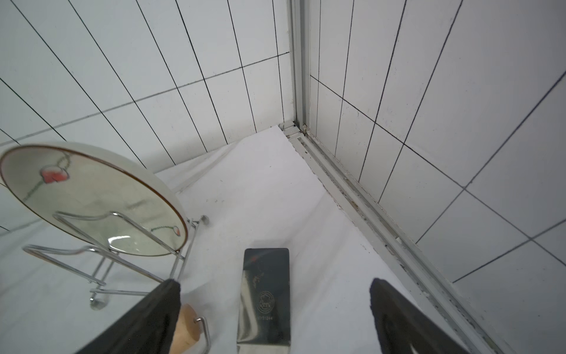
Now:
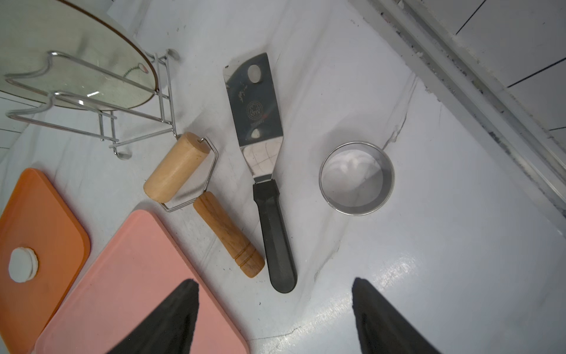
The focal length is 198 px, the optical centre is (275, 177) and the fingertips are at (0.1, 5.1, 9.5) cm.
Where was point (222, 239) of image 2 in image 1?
out of view
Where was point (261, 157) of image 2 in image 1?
out of view
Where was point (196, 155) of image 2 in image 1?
[184, 342]
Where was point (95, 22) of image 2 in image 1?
[157, 196]
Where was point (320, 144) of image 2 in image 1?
out of view
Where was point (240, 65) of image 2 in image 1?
[264, 254]
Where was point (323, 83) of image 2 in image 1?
[338, 294]
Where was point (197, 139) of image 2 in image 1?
[194, 319]
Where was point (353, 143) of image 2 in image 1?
out of view
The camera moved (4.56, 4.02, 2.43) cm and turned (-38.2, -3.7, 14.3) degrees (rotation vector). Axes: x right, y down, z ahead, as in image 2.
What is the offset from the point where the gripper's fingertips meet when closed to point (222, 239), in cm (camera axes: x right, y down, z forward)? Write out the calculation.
Match in image 1: out of view, so can't triangulate
Depth ≈ 23.8 cm
Right of the camera ≈ -6.4 cm
Down from the camera ≈ 7.0 cm
From the fingertips = (right, down, depth) − fingertips = (-6.4, 7.0, 23.8) − (0.1, 5.1, 9.5) = (-6.5, 1.9, 14.3) cm
Would closing now pinch that exact spot? no
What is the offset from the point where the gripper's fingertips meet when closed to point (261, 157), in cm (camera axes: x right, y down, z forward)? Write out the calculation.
Match in image 1: out of view, so can't triangulate
Depth ≈ 25.2 cm
Right of the camera = (x − centre x) × depth / focal length = (261 − 275) × 25.2 / 198 = -1.8 cm
Down from the camera = (y − centre y) × depth / focal length = (157 − 177) × 25.2 / 198 = -2.5 cm
From the fingertips = (right, down, depth) − fingertips = (-1.8, -2.5, 25.2) − (0.1, 5.1, 9.5) = (-1.9, -7.6, 15.7) cm
Would closing now pinch that exact spot? no
